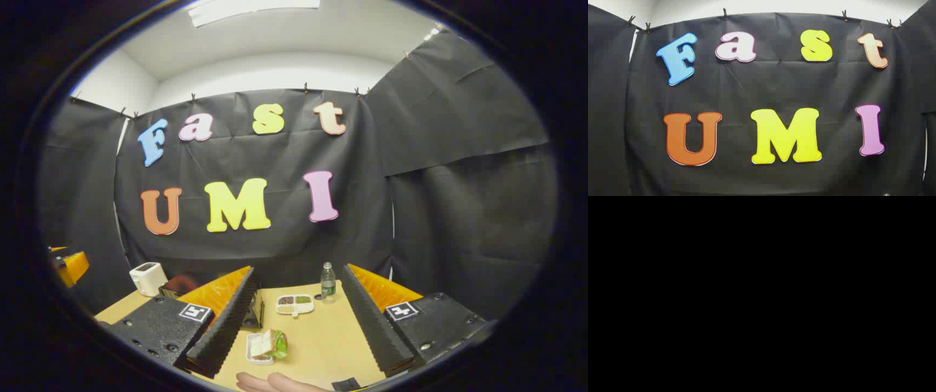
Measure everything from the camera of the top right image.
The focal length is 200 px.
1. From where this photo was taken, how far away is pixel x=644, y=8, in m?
1.26 m
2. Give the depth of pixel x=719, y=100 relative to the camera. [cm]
91 cm
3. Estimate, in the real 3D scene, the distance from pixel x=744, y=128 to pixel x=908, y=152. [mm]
861 mm
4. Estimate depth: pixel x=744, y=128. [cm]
85 cm
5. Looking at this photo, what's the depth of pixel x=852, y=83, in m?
0.92 m
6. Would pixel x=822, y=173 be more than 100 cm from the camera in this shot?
no
